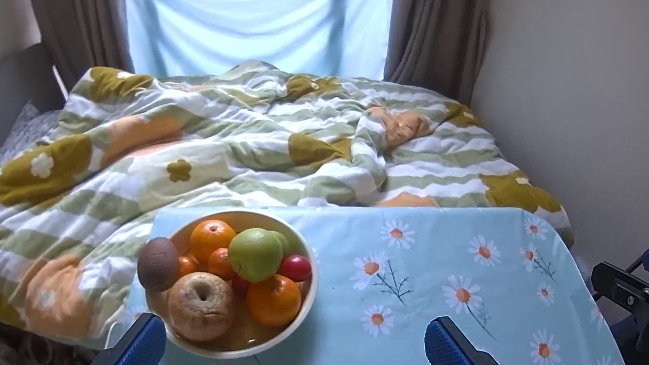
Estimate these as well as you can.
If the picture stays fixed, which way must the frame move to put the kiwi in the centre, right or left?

left

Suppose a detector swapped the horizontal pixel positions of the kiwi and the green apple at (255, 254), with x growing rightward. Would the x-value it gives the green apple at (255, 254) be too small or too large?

too small

